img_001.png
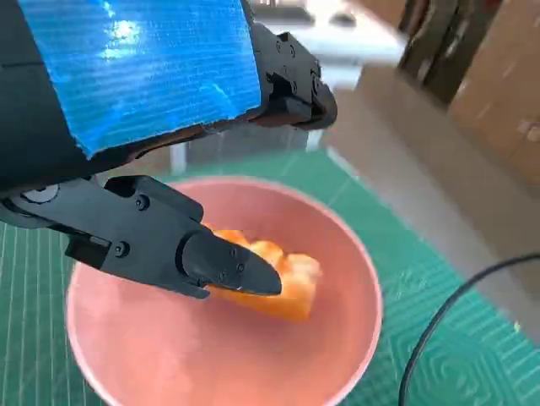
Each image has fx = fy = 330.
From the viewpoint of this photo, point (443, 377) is 27.3cm away.
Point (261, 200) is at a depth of 27.2cm.
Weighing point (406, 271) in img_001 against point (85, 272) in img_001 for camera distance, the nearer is point (85, 272) in img_001.
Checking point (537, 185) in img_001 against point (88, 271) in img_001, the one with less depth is point (88, 271) in img_001.
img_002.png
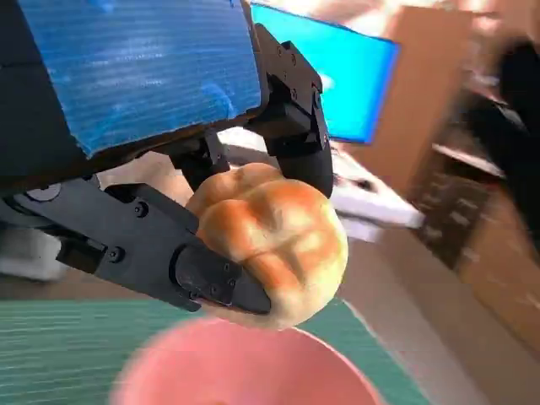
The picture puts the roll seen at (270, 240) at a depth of 14.0cm.
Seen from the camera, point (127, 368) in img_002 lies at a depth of 33.7cm.
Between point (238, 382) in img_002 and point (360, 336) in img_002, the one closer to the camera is point (238, 382) in img_002.
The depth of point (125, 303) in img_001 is 21.0cm.
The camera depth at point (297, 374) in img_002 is 28.9cm.
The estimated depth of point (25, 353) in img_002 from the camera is 32.1cm.
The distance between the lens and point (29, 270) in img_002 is 41.5cm.
